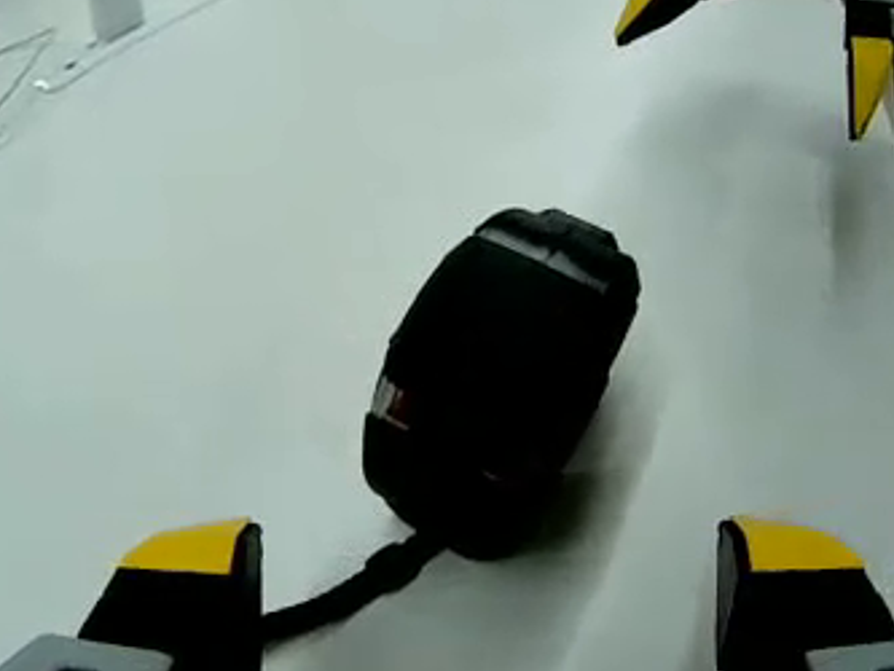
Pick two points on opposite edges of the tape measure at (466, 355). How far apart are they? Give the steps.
True size ≈ 4.5 cm
Endpoints: (400, 320), (589, 421)
Apparent size = √((589 − 400)² + (421 − 320)²) = 214 px
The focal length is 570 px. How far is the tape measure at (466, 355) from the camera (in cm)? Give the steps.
Distance = focal length × true size ÷ apparent size = 570 × 4.5 ÷ 214 = 12.0 cm
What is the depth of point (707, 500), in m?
0.173
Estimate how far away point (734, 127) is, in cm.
34.7
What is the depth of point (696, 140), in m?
0.328
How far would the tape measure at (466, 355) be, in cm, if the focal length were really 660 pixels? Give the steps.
Distance = focal length × true size ÷ apparent size = 660 × 4.5 ÷ 214 = 13.9 cm
